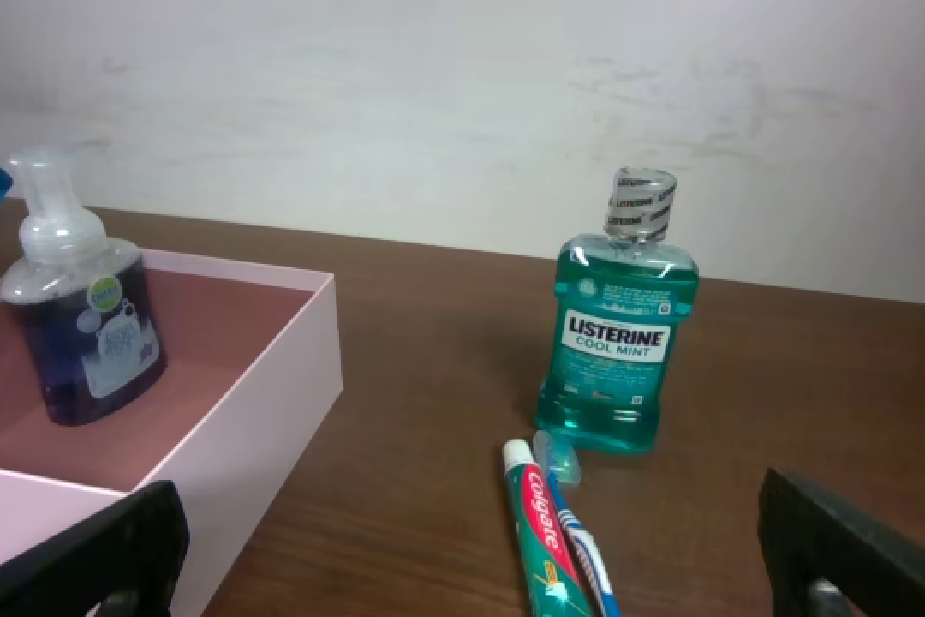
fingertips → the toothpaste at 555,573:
19.3 cm
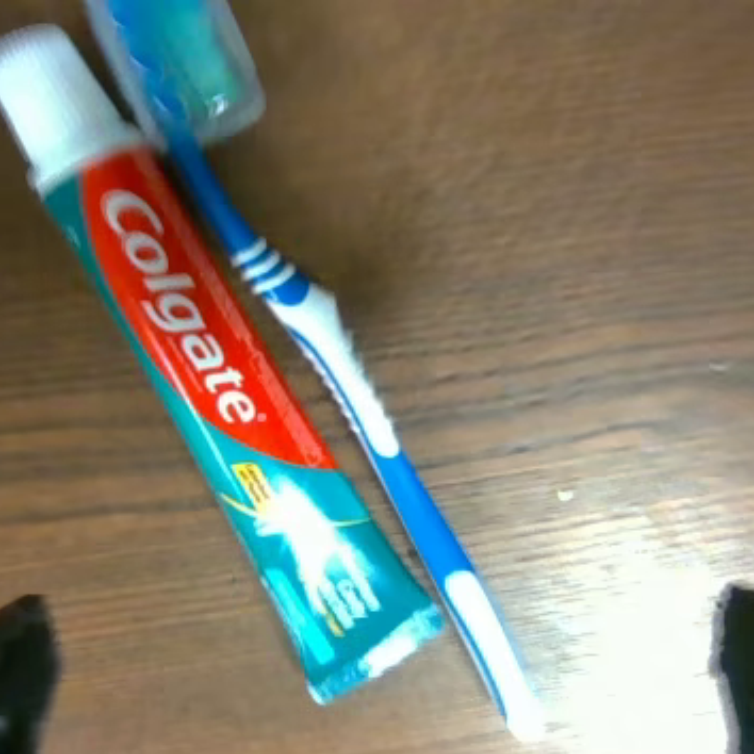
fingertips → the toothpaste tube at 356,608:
5.5 cm
